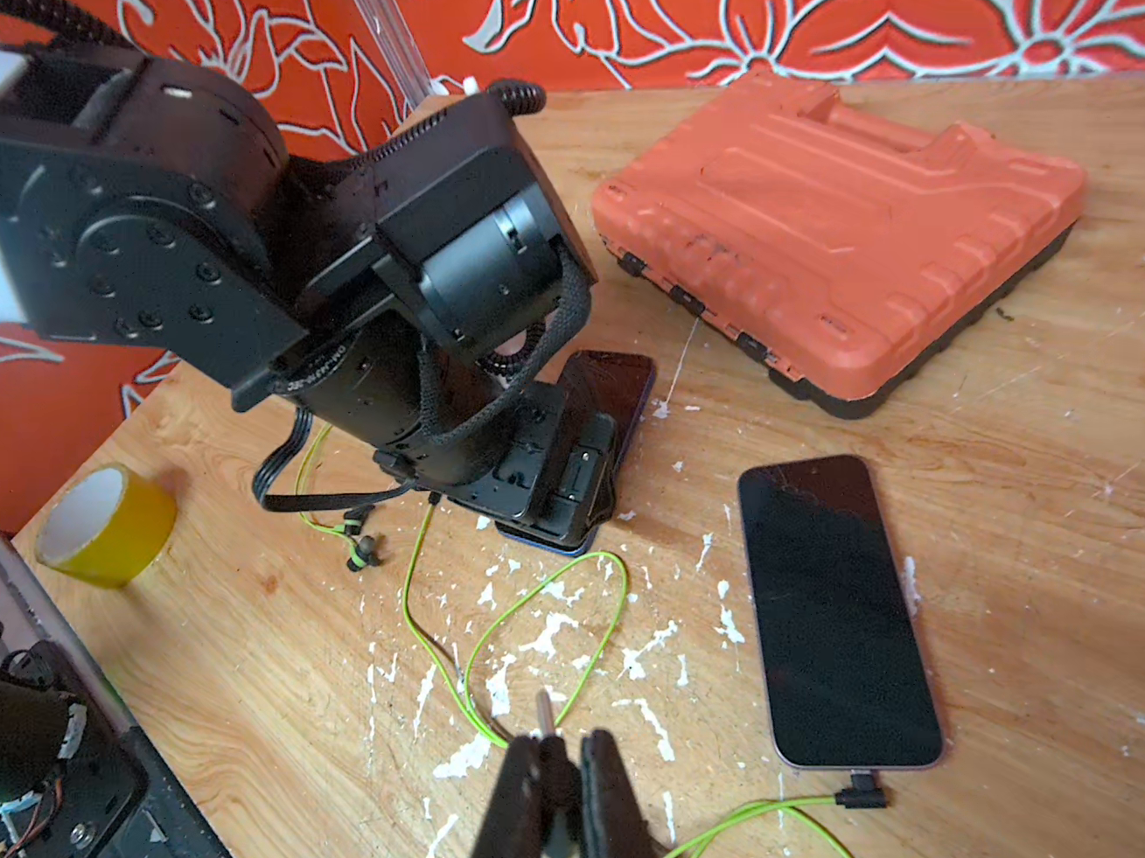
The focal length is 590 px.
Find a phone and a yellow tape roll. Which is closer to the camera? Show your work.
Phone: pixel (853, 711), depth ≈ 27.1 cm
Yellow tape roll: pixel (101, 543), depth ≈ 46.2 cm
Depths: 27.1 < 46.2
Closer to the camera: phone
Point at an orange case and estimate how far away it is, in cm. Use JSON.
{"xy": [841, 233], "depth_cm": 35.8}
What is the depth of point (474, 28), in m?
0.740
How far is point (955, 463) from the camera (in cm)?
31.9
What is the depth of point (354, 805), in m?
0.329
